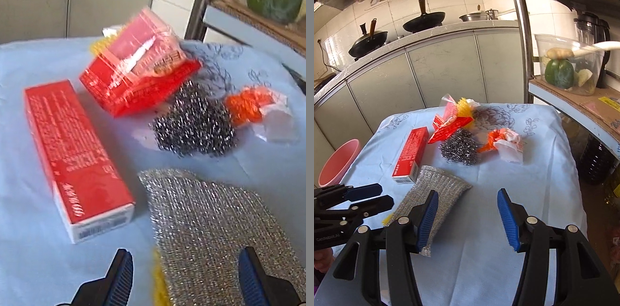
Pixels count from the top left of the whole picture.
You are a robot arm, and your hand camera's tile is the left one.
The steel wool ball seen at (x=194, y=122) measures 6.0 centimeters across.
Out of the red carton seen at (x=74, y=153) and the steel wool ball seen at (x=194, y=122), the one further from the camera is the steel wool ball.
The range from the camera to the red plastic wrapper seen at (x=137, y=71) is 22.9 centimeters.
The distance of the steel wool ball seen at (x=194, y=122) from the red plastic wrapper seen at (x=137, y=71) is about 6.4 centimeters.
